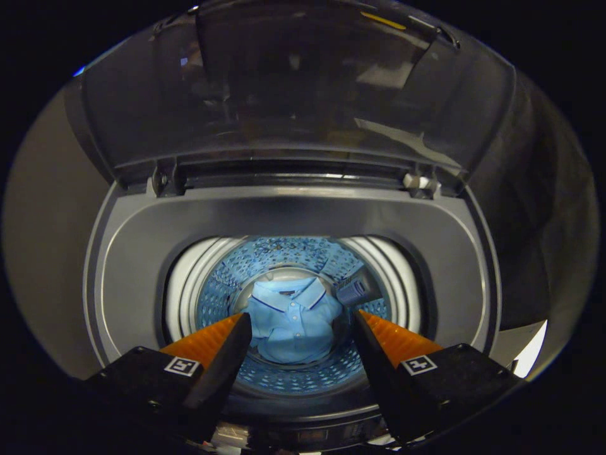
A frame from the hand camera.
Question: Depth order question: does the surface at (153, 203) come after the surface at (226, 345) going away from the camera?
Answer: yes

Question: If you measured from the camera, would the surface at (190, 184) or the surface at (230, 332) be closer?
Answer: the surface at (230, 332)

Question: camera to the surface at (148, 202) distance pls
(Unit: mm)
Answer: about 127 millimeters

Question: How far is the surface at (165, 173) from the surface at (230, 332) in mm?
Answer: about 148 millimeters

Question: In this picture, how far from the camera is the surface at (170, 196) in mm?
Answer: about 133 millimeters

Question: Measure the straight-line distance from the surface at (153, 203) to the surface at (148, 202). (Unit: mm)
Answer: about 7 millimeters

